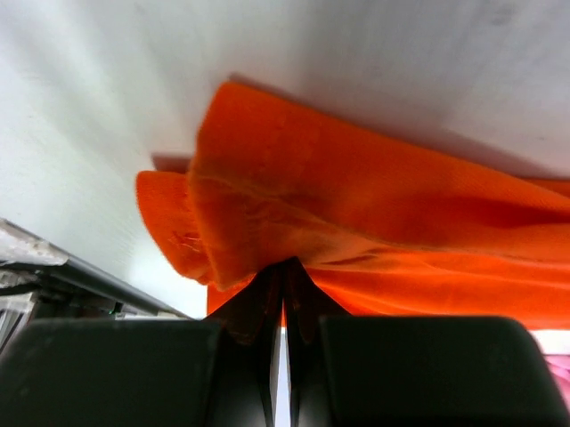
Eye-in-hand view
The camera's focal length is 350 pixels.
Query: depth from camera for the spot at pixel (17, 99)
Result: 6.9 cm
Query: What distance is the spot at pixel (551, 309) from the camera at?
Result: 13.5 cm
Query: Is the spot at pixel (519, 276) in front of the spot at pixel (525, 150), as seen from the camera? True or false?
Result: false
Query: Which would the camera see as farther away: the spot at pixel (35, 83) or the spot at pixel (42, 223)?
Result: the spot at pixel (42, 223)
